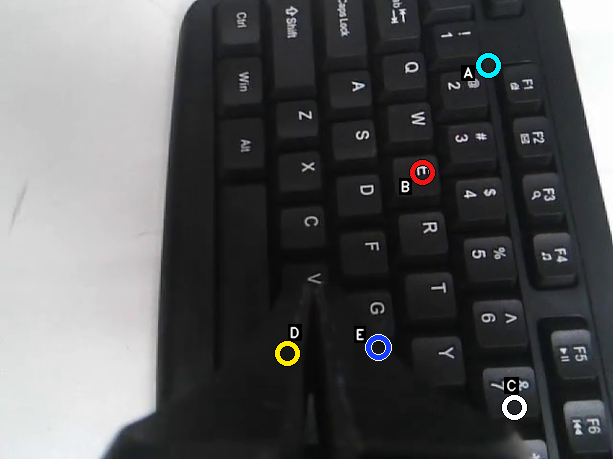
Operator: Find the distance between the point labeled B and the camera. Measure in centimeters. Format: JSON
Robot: {"value_cm": 15.2}
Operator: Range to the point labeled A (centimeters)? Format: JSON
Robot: {"value_cm": 16.2}
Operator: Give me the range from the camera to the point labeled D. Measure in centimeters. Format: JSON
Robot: {"value_cm": 8.1}
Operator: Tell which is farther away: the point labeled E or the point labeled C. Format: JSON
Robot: {"value": "point labeled C"}
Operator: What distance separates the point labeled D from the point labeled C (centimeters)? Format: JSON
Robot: {"value_cm": 8.5}
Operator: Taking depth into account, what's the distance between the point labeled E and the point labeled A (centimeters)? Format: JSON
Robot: {"value_cm": 11.8}
